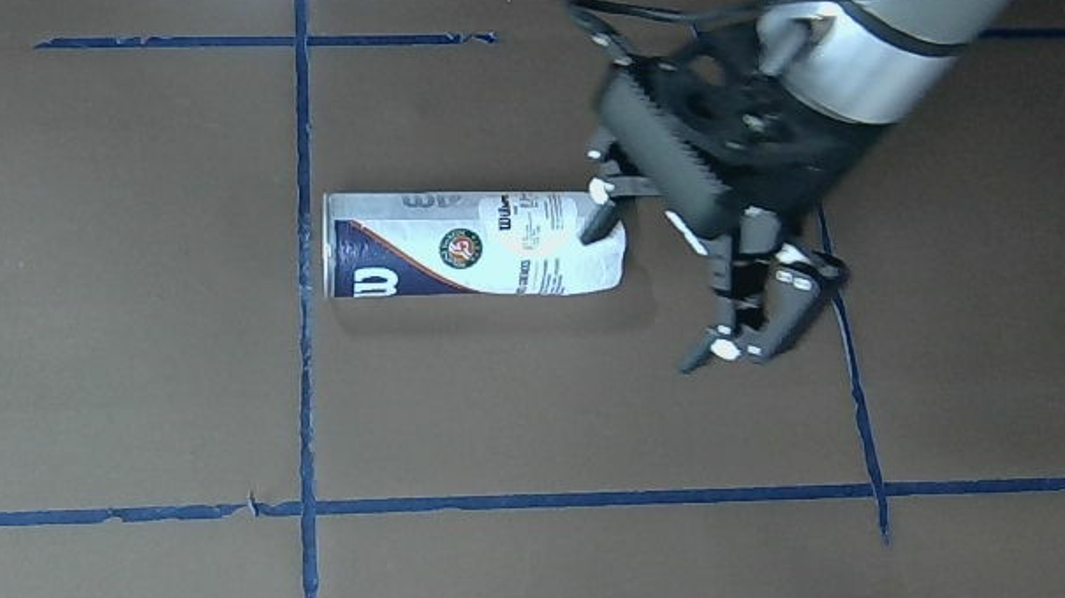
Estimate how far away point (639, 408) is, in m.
0.879
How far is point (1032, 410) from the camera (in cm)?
88.6
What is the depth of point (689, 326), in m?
0.909
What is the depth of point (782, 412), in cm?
88.1
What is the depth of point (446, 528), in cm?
83.1
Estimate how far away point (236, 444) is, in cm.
85.0
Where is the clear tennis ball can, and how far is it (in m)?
(375, 245), 0.843 m
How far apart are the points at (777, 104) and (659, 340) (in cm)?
38.4
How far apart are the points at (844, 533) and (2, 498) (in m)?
0.579
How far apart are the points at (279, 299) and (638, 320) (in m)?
0.268
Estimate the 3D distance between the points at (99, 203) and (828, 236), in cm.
56.0
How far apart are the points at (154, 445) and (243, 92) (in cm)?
30.6
